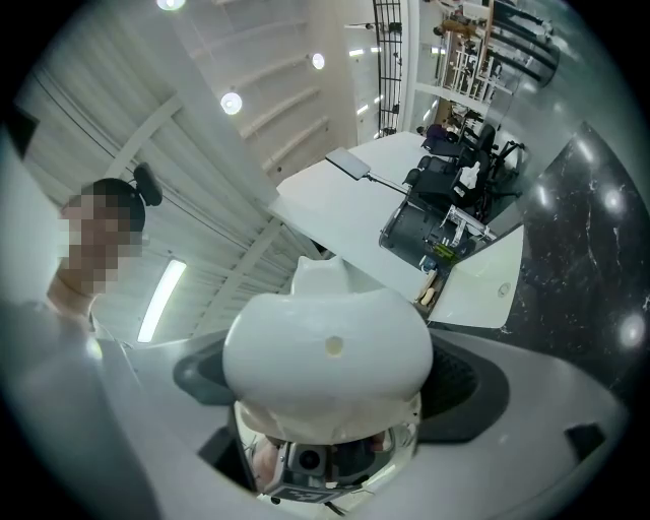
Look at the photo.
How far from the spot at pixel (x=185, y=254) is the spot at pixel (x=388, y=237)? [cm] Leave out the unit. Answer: 245
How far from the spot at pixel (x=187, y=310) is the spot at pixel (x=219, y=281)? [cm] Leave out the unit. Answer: 70
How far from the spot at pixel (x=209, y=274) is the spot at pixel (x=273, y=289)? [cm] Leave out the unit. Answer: 191
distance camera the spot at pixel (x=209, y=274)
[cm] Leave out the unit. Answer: 194
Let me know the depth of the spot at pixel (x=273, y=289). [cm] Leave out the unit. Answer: 371
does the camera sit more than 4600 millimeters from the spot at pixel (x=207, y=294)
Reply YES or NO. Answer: NO.
